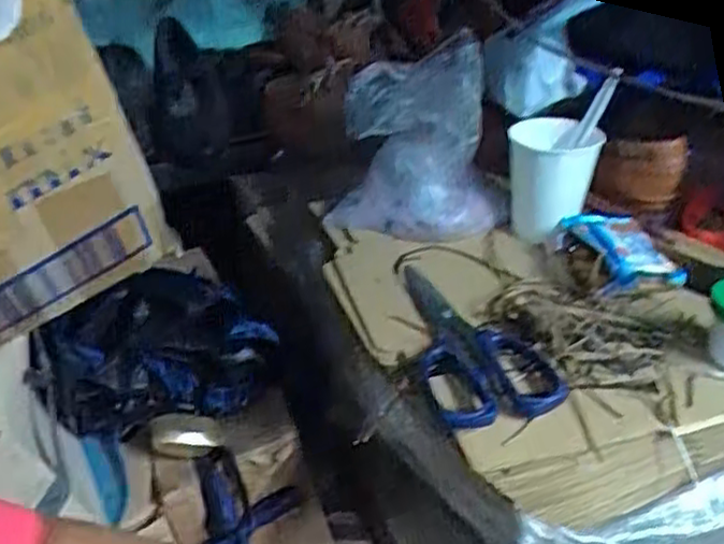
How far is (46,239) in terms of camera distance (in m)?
0.435

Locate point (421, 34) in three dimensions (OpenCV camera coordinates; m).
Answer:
(0.088, -0.349, 1.118)

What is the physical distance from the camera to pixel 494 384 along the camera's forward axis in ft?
1.525

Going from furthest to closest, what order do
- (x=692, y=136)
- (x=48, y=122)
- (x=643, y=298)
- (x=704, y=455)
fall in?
(x=692, y=136) > (x=643, y=298) > (x=704, y=455) > (x=48, y=122)

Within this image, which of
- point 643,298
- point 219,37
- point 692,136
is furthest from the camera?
point 219,37

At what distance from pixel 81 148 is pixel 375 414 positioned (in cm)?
24.2

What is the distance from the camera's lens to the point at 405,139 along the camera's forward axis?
619 millimetres

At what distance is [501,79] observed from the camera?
68.1 cm

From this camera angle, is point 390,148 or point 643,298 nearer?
point 643,298

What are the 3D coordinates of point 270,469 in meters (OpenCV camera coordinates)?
(-0.067, 0.144, 0.553)

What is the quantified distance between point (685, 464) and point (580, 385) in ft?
0.245

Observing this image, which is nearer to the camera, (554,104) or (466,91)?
(466,91)

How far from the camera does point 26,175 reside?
41.1 cm

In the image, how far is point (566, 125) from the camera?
24.19 inches

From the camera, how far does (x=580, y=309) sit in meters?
0.522

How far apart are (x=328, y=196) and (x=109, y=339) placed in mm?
230

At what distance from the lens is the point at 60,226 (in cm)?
43.6

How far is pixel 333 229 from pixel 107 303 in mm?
197

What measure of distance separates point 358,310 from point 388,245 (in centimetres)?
6.7

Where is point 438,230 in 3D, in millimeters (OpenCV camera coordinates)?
(62, -33, 612)

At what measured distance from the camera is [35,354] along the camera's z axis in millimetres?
502

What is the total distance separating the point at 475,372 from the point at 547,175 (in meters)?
0.194
